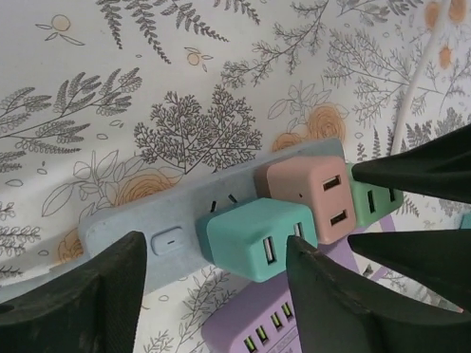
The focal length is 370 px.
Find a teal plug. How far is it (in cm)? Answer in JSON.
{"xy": [241, 236], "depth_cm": 16.3}
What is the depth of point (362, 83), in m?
0.295
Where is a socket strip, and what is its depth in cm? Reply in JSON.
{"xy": [165, 216], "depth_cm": 18.6}
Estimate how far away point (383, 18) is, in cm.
30.3
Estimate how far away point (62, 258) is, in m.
0.189
